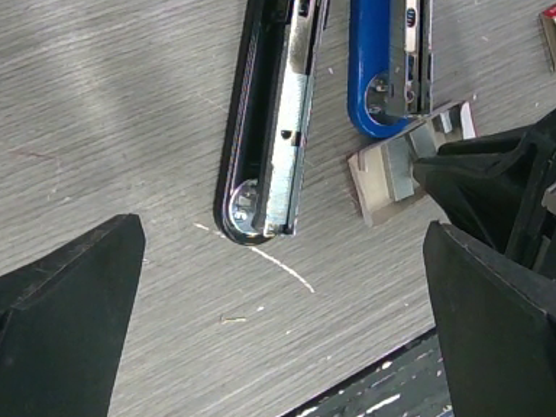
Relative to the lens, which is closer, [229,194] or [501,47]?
[229,194]

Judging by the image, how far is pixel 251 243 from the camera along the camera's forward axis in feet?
0.938

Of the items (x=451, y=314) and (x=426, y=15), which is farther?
(x=426, y=15)

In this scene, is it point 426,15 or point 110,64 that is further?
point 426,15

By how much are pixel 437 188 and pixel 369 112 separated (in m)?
0.052

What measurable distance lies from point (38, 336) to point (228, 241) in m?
0.195

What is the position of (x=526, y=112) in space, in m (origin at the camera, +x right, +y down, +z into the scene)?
(0.152, -0.059, 0.339)

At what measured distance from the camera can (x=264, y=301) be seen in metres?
0.302

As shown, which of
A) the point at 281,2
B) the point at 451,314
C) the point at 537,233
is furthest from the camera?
the point at 281,2

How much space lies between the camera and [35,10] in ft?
0.739

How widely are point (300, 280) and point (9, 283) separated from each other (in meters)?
0.219

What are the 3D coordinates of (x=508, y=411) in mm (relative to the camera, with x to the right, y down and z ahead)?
(38, 33, 95)

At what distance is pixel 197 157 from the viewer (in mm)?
268

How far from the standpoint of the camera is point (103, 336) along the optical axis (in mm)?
122

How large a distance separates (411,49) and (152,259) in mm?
158

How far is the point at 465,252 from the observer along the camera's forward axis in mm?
116

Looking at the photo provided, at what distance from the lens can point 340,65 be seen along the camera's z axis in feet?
0.930

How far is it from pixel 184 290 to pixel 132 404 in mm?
63

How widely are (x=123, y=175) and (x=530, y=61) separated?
0.802ft

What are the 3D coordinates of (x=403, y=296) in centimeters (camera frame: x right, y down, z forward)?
(7.4, 5.1, 33.8)

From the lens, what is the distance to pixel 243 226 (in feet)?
0.925

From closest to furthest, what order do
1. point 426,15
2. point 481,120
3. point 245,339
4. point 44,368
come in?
point 44,368
point 426,15
point 245,339
point 481,120

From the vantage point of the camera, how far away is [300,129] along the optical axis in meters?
0.253
